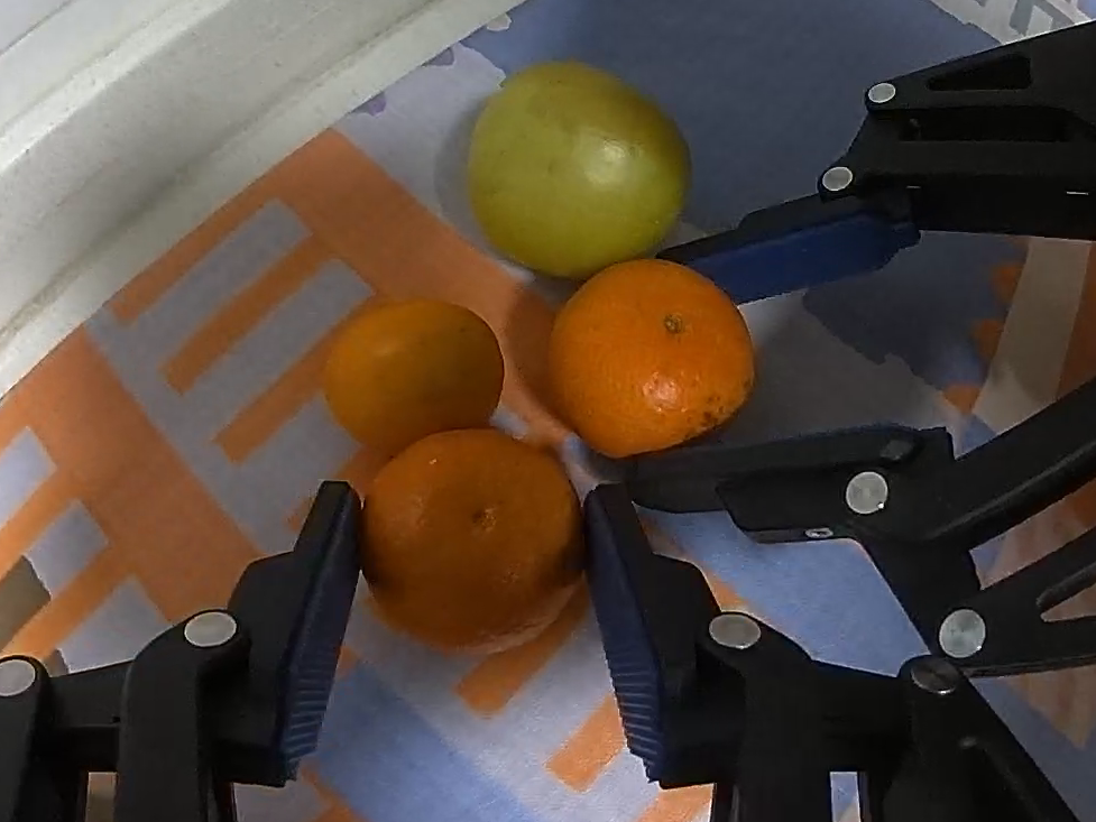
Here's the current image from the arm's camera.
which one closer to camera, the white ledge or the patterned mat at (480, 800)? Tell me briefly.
The patterned mat is in front.

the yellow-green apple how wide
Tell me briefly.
Somewhere near 49 mm.

